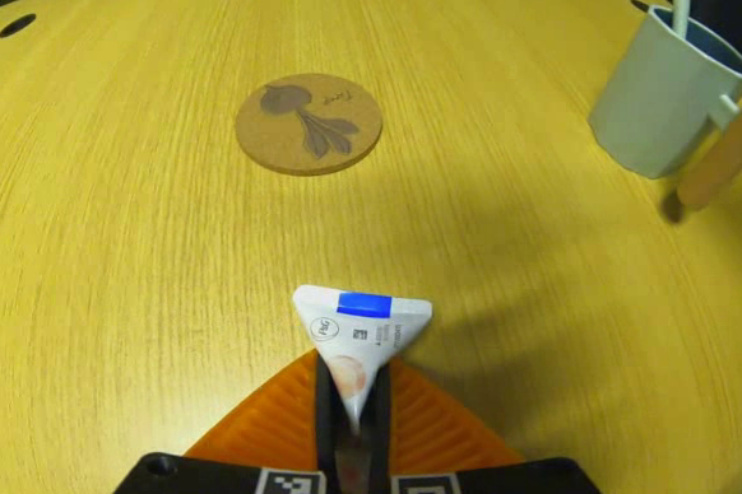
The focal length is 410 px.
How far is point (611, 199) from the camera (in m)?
0.20
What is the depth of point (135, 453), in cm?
11.3
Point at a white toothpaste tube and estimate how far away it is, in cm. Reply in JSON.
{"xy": [365, 325], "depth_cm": 13.1}
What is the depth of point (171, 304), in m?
0.15
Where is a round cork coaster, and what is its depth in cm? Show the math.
Position in the image: (307, 119)
Opposite edges: (236, 124), (381, 124)
Size in pixels = 381 - 236 = 145 px
Physical size: about 8.2 cm
Distance from the camera = focal length * physical size / size in pixels = 410 * 8.2 / 145 = 23.2 cm
